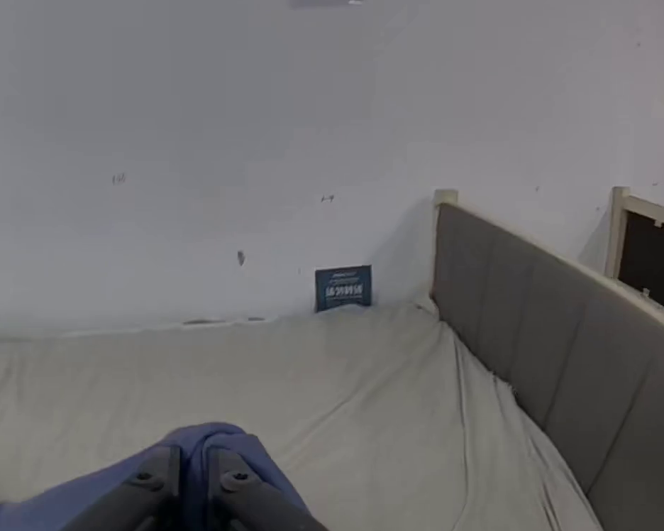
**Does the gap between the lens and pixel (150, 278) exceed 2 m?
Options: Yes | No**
No

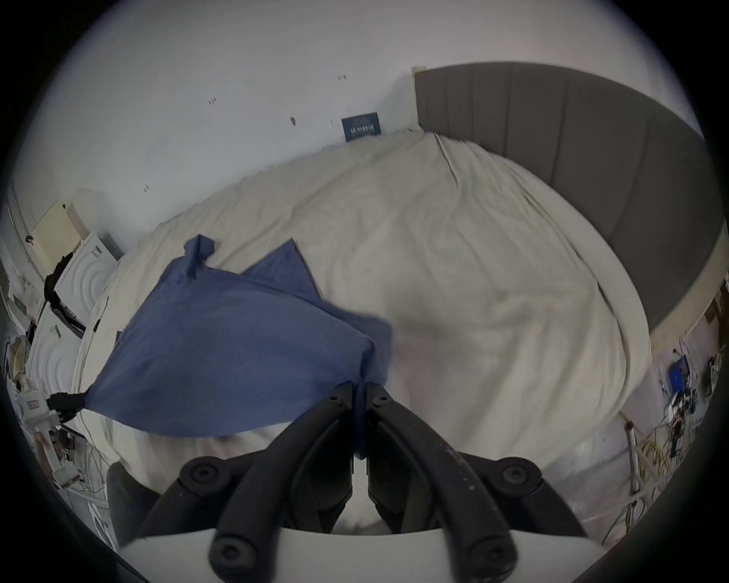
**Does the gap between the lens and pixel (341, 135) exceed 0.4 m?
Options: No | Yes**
Yes

